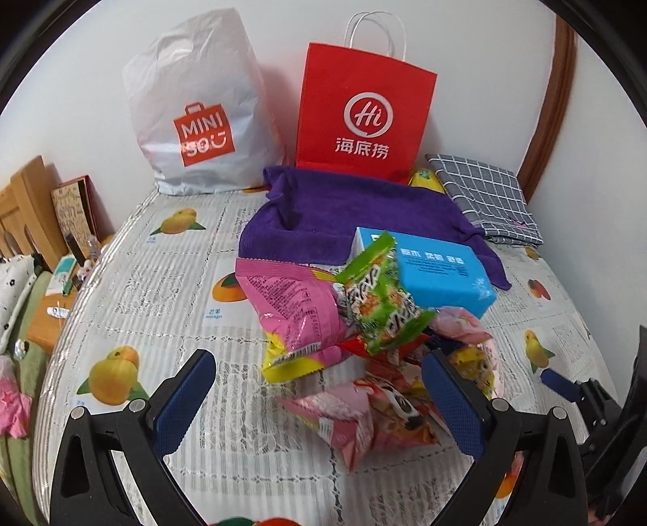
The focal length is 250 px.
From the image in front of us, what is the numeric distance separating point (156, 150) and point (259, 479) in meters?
0.463

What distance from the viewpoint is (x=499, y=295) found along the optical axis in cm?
30.4

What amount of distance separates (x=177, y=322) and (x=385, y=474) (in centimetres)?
22.7

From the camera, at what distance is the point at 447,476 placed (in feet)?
0.449

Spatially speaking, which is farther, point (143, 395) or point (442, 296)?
point (442, 296)

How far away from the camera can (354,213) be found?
38.5cm

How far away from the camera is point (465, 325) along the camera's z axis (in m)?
0.174

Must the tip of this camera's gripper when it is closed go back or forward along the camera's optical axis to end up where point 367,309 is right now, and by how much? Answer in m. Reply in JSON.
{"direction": "forward", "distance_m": 0.043}

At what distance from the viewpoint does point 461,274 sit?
0.741 ft

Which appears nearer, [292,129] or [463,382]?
[463,382]

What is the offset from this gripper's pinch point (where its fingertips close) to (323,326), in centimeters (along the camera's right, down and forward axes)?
(0.4, -0.2, 4.7)

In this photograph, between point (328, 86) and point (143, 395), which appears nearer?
point (143, 395)

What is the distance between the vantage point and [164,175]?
1.120ft

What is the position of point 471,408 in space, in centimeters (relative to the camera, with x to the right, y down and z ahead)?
(5.1, 4.2, 6.3)

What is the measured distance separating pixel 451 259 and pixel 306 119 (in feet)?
1.028

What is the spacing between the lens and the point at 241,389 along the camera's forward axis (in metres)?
0.179

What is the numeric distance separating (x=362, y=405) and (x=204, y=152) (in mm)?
397

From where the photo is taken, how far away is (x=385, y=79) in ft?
0.977

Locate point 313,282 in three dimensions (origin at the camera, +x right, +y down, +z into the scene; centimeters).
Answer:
(-0.4, 0.1, 19.1)

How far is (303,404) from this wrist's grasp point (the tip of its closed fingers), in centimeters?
4.2

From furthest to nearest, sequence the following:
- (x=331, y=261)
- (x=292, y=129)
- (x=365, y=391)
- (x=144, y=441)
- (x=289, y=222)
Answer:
(x=292, y=129)
(x=289, y=222)
(x=331, y=261)
(x=365, y=391)
(x=144, y=441)

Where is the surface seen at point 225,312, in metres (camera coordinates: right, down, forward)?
(-0.089, 0.031, 0.228)

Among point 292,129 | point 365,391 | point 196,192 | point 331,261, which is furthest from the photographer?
point 292,129

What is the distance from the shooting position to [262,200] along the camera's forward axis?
1.261 ft

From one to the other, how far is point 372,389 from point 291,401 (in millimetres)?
51

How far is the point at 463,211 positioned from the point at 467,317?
322mm

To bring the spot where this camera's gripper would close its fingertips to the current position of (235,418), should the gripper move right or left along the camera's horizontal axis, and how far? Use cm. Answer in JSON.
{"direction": "left", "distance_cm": 6.2}
